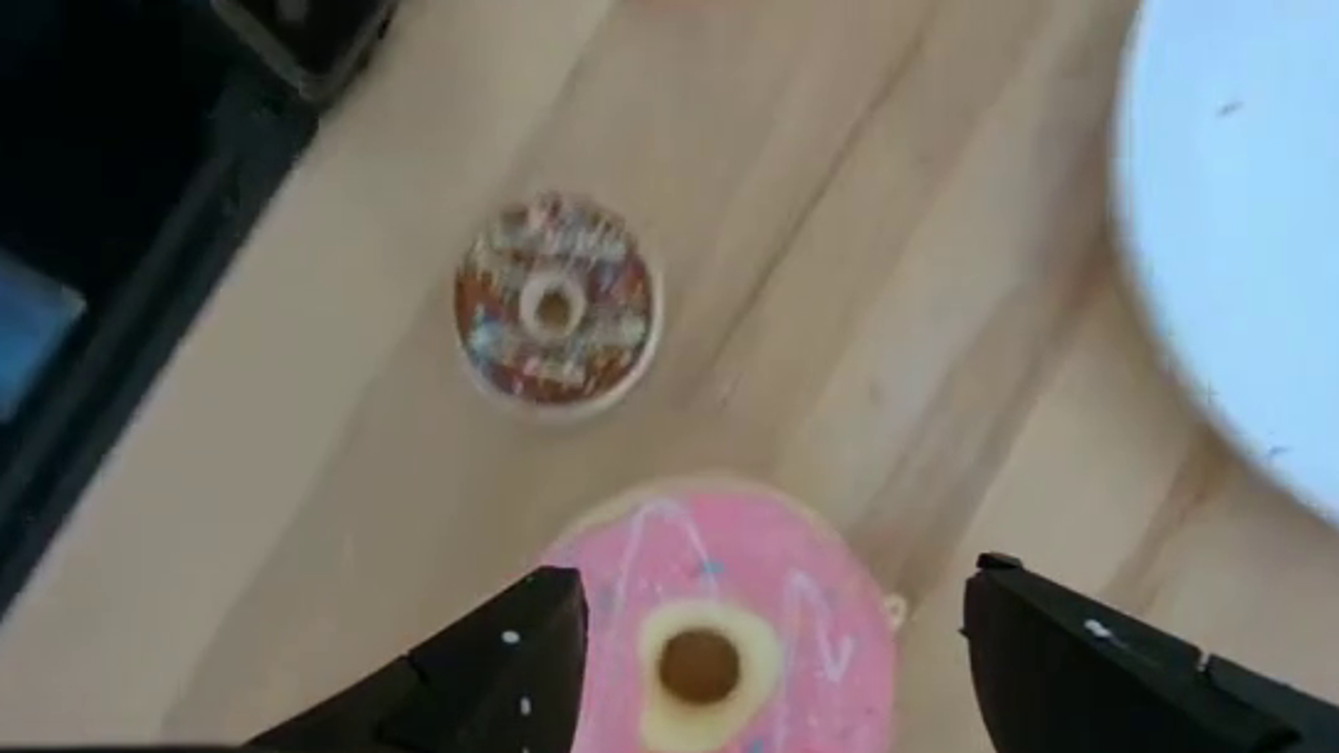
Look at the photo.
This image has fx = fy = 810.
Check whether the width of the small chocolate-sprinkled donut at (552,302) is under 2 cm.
no

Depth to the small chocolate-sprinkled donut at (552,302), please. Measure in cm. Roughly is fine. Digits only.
17

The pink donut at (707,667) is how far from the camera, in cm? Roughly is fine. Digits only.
17

